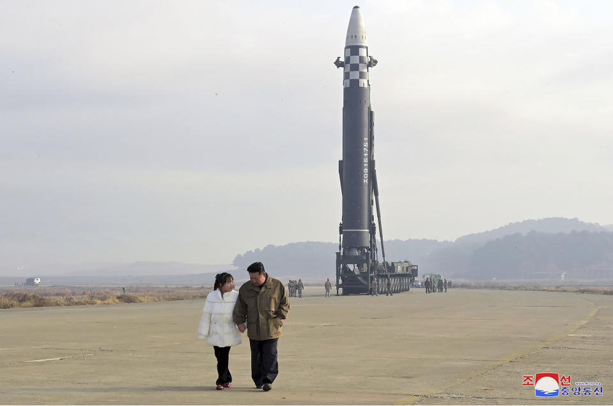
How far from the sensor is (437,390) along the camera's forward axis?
35.4 feet

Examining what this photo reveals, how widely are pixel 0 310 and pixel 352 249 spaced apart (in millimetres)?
28244

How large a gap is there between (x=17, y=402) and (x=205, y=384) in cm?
264

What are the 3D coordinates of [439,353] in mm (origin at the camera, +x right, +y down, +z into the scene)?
(2446, 2781, 15664)

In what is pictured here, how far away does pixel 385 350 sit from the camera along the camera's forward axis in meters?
16.4

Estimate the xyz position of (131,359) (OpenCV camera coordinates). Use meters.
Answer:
(-3.01, 2.70, 14.69)

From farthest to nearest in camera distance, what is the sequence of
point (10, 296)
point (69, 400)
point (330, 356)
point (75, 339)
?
point (10, 296), point (75, 339), point (330, 356), point (69, 400)

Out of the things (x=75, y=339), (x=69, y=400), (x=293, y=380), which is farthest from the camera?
(x=75, y=339)

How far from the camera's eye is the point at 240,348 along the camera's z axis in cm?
1692

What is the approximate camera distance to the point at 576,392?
1071 centimetres

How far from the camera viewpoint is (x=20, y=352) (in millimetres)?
15664

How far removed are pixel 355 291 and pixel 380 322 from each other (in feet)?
110

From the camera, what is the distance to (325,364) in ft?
45.4

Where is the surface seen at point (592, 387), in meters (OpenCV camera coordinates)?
(3.71, 2.40, 11.03)

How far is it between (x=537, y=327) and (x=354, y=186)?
1368 inches

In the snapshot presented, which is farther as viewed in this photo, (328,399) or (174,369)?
(174,369)

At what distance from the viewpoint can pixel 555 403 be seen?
32.3ft

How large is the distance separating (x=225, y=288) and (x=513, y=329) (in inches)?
520

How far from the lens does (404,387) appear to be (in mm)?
11125

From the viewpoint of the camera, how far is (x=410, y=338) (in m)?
19.1

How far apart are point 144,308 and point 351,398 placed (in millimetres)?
28632

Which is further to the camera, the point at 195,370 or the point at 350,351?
the point at 350,351
